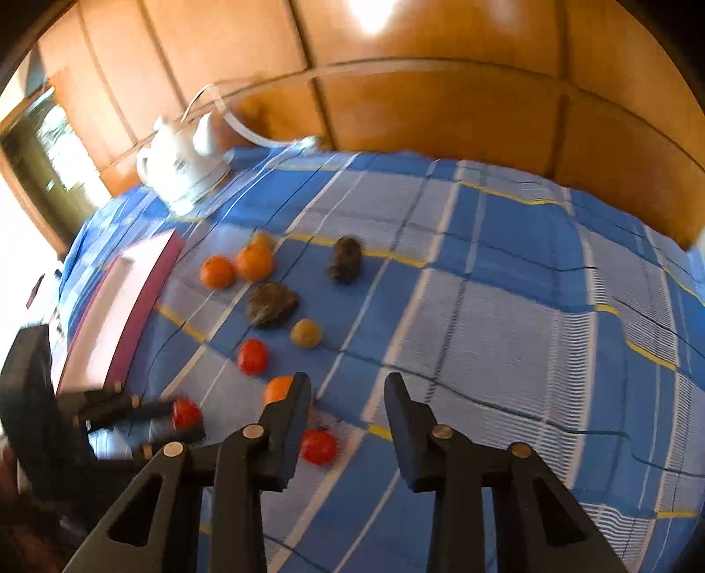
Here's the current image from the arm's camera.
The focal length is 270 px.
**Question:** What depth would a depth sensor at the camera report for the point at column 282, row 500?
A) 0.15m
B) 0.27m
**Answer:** A

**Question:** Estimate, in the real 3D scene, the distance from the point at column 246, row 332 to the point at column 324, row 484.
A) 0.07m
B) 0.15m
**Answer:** B

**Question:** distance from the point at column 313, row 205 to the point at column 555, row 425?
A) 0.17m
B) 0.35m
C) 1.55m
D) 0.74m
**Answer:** B

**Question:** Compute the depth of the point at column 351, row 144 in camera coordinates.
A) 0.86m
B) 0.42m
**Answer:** B

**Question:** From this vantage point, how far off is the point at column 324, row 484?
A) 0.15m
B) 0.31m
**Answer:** A

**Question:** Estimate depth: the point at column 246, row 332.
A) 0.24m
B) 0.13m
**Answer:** A

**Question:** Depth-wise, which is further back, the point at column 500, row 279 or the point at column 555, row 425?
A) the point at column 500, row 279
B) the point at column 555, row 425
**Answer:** A

